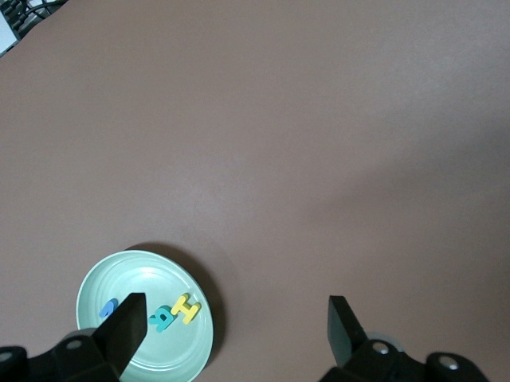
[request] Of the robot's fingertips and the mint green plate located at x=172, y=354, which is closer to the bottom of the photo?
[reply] the mint green plate located at x=172, y=354
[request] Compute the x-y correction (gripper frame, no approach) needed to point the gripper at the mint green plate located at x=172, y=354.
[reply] left by 4.2 in, then down by 7.1 in
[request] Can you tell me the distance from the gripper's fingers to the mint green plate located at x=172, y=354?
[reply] 12.7 in
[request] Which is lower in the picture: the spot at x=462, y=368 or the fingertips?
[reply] the spot at x=462, y=368
